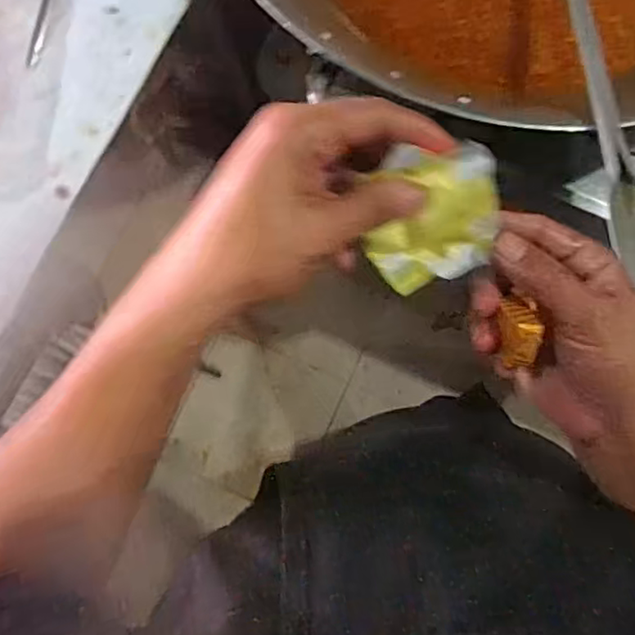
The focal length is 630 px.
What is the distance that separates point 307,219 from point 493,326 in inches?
4.27

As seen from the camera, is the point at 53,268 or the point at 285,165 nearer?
the point at 285,165

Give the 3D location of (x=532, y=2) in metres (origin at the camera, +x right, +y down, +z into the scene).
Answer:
(0.193, -0.283, 0.553)

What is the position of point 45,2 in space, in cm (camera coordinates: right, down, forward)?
(-21.3, -24.9, 51.3)

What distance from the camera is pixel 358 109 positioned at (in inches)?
10.15

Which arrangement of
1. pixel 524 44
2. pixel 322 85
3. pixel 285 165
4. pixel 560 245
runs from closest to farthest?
pixel 285 165 → pixel 560 245 → pixel 322 85 → pixel 524 44

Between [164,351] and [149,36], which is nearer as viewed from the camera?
[164,351]

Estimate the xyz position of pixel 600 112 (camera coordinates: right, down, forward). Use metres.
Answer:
(0.196, -0.142, 0.424)

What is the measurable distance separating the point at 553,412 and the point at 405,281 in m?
0.10

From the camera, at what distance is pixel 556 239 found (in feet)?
1.01

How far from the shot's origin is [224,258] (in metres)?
0.26

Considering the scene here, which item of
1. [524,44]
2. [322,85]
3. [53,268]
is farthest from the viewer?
[524,44]

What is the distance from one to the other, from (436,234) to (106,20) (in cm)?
36.5

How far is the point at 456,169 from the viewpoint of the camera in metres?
0.28

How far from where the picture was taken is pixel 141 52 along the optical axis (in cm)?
51.3

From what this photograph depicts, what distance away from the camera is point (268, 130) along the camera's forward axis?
0.834 feet

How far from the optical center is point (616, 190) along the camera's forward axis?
0.40 meters

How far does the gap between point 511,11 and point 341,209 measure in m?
0.41

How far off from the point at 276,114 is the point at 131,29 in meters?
0.33

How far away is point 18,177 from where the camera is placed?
495 mm

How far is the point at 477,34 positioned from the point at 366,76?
18.5 cm

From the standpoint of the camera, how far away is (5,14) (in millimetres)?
509

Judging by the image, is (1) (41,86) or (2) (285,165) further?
(1) (41,86)
